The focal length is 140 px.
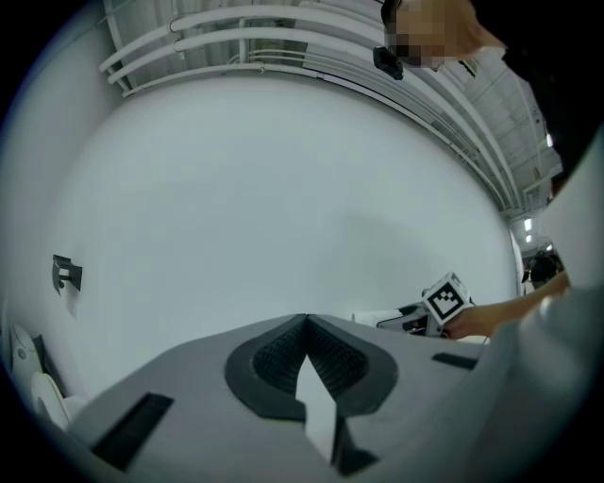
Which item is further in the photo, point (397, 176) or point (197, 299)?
point (397, 176)

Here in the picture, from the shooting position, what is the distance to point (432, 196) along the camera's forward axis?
1.778ft

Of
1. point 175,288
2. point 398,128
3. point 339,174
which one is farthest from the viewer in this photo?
point 398,128

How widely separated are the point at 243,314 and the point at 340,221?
0.351 metres

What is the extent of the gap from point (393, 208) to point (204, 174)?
645mm

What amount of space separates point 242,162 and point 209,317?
449 mm

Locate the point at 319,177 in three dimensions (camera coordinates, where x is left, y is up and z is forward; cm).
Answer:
(-5.4, 20.2, 43.1)

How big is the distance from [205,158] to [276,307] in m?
0.510

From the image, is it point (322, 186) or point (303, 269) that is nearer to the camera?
point (303, 269)

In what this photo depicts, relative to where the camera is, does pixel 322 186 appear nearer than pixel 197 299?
No

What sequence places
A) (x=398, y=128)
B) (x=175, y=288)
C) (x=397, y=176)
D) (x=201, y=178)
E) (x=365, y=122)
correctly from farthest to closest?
(x=398, y=128), (x=365, y=122), (x=397, y=176), (x=201, y=178), (x=175, y=288)

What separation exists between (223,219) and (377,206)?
48.0 cm

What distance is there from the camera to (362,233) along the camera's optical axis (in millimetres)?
405

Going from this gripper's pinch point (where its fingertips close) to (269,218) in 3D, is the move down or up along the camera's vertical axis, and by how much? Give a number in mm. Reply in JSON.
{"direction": "up", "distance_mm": 113}

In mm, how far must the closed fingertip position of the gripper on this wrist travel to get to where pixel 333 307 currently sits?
263

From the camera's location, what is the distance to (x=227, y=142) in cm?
41.6

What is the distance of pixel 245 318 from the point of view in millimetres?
294

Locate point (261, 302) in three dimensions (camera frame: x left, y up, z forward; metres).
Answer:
(0.095, -0.144, 0.311)

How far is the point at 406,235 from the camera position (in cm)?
43.8

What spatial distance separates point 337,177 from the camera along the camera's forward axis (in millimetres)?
445

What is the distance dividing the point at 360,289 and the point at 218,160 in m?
0.585

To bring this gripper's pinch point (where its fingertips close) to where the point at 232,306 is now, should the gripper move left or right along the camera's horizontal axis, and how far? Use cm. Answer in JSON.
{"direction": "left", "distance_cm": 17.1}

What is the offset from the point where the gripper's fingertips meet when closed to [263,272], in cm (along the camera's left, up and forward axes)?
(10.1, -2.2, 22.0)

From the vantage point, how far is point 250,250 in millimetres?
338

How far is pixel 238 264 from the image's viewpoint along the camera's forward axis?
324 mm

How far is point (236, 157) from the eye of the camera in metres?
0.404

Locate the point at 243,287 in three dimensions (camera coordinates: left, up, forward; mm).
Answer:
(140, -110, 312)
